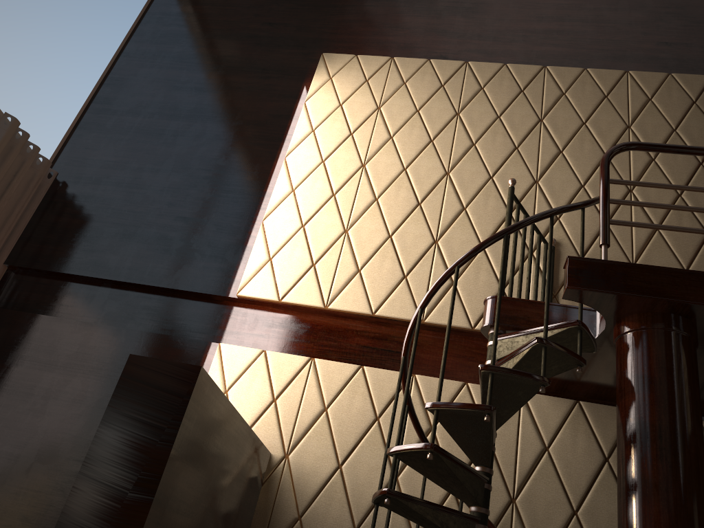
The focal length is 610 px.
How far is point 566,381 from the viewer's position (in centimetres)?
329

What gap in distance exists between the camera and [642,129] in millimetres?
4302

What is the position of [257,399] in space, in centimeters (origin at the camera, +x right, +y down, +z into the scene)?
(-55, 78, 352)

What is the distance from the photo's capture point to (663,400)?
234 cm

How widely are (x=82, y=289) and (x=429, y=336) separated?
238cm

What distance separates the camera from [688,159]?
4.12 m

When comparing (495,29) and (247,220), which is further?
(495,29)

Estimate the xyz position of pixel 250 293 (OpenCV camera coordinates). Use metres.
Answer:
(-0.65, 0.19, 3.90)

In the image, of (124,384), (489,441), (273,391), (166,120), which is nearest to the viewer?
(124,384)

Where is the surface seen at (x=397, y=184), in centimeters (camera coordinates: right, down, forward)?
(32, -56, 426)

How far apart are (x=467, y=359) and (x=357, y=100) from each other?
2.27 meters

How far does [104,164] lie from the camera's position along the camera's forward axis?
15.4ft

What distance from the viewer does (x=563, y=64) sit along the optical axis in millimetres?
4775

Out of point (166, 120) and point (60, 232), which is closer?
point (60, 232)

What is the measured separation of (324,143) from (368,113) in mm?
432

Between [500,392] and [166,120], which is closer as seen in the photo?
[500,392]

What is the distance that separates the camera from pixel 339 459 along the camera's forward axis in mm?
3285

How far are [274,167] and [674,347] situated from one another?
2.97m

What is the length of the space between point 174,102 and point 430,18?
2.28 metres

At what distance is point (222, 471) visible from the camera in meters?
2.66

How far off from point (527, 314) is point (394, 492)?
109 centimetres

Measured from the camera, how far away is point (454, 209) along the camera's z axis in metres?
4.09

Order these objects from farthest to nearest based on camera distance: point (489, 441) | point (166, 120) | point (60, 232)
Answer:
1. point (166, 120)
2. point (60, 232)
3. point (489, 441)
